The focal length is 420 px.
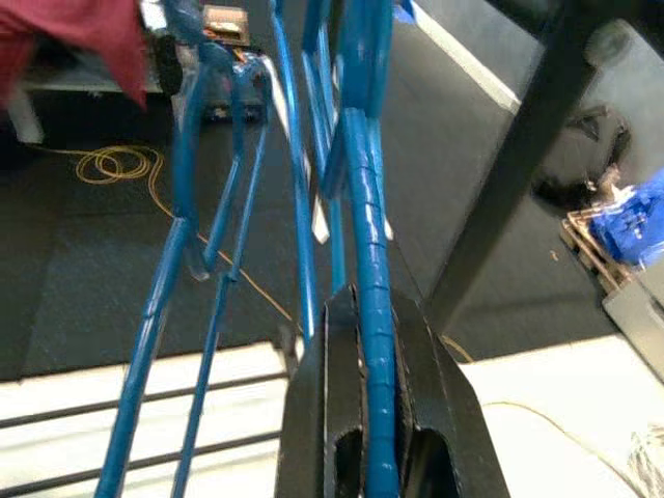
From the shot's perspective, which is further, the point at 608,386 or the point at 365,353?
the point at 608,386

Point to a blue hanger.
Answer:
(364, 260)

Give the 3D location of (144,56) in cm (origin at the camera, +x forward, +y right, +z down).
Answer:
(96.9, -44.2, -43.8)

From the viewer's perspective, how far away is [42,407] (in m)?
0.761

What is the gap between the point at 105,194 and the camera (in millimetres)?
1075

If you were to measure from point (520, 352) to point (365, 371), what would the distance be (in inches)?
43.84

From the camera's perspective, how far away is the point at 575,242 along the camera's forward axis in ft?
4.338

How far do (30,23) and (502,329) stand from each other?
1.278m

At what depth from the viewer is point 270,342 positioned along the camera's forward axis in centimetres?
91.0

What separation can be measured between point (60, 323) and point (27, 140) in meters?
0.604

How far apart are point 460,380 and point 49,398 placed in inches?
36.61

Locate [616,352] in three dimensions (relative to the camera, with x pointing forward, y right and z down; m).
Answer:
(1.116, 0.776, 0.300)

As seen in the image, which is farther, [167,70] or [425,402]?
[167,70]

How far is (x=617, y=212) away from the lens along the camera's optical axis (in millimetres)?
1302

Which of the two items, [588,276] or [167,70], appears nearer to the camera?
[167,70]

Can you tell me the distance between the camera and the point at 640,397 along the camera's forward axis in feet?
3.392

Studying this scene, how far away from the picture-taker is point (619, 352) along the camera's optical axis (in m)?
1.117

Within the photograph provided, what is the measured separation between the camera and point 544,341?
108.1 centimetres
